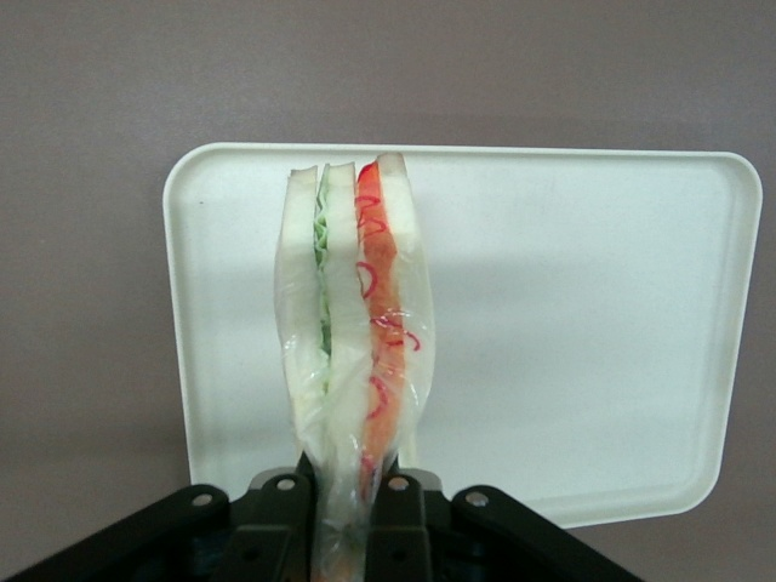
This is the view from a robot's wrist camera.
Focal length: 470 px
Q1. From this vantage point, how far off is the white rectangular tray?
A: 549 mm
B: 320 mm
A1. B: 320 mm

